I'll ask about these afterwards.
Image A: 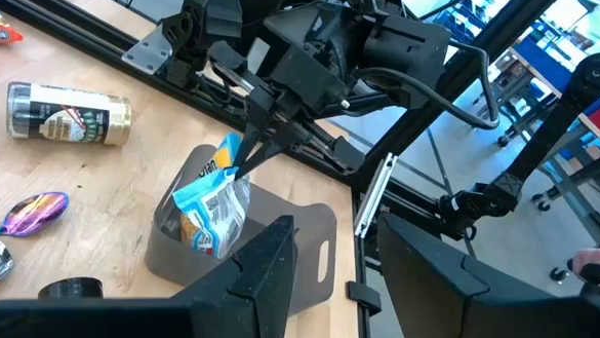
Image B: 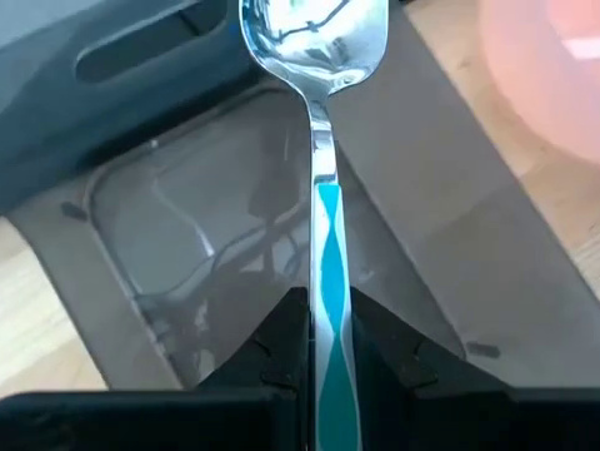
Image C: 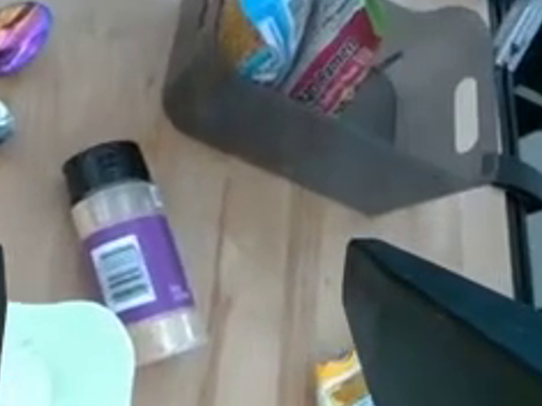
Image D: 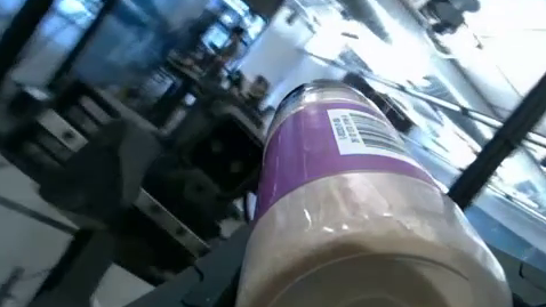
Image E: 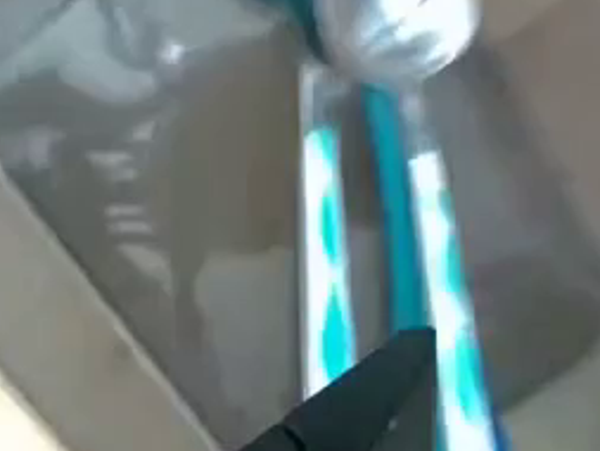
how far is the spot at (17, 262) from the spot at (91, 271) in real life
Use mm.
~16 mm
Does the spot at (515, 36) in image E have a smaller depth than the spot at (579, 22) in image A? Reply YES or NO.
YES
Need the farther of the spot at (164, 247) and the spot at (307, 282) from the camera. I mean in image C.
the spot at (307, 282)
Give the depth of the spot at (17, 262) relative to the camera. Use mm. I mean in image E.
~202 mm
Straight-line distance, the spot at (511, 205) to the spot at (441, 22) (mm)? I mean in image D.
~2457 mm
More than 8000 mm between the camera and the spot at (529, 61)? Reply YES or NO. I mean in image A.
NO
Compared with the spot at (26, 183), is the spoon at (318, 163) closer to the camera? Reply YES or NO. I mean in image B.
YES
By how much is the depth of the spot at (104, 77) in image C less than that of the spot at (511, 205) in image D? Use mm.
3900 mm
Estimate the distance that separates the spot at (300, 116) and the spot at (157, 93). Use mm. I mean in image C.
~95 mm
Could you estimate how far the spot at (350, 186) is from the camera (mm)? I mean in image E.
~195 mm
